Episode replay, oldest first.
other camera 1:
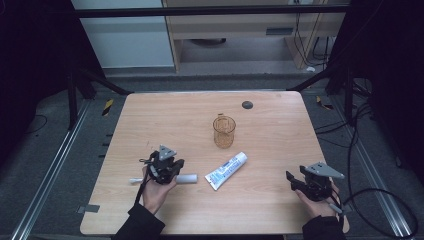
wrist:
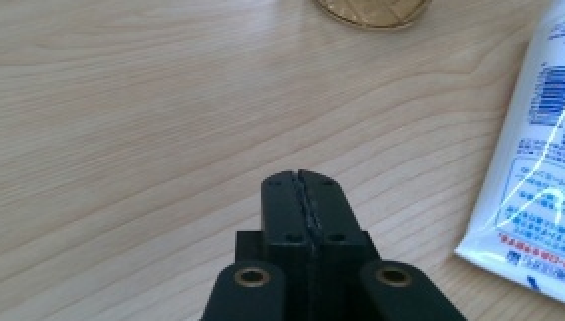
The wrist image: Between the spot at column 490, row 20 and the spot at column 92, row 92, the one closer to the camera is the spot at column 92, row 92.
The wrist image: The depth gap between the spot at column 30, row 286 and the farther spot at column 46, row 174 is 1.0 in.
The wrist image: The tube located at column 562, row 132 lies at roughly 7.1 in from the camera.
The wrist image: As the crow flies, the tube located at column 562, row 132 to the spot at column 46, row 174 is 8.3 in.
